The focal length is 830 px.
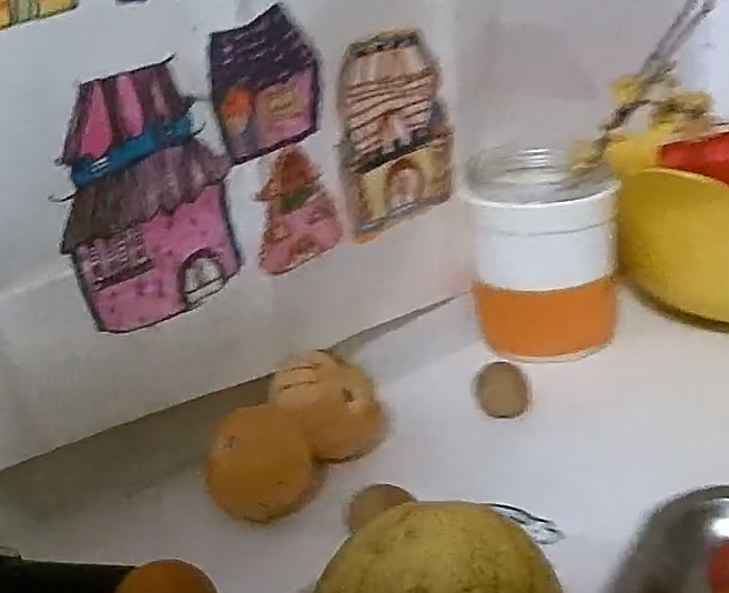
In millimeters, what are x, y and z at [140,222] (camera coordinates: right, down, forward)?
(-97, -34, 351)

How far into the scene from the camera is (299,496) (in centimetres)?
33.9

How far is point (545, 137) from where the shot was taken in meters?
0.502

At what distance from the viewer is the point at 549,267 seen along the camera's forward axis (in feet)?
1.397

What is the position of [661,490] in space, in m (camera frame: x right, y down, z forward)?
(0.122, 0.077, 0.319)

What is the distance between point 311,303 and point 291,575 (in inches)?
5.73

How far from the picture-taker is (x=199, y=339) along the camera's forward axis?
14.70 inches

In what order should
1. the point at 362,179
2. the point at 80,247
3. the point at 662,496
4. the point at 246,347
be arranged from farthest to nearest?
the point at 362,179, the point at 246,347, the point at 80,247, the point at 662,496

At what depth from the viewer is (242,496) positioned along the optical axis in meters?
0.328

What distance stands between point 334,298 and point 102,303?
0.391ft

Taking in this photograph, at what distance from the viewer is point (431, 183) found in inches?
17.74

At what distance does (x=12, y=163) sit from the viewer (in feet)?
1.040

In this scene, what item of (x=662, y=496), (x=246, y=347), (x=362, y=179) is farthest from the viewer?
(x=362, y=179)

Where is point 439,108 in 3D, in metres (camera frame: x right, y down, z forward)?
(0.039, -0.104, 0.447)

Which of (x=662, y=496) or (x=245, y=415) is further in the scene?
(x=245, y=415)

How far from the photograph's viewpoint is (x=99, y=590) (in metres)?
0.219

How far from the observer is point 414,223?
0.447 m

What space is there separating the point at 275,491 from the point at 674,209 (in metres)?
0.252

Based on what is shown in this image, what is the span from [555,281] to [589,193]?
0.163 ft

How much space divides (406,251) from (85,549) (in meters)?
0.224

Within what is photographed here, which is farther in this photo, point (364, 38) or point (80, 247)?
point (364, 38)

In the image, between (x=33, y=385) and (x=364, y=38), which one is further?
(x=364, y=38)

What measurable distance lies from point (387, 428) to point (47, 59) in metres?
0.234
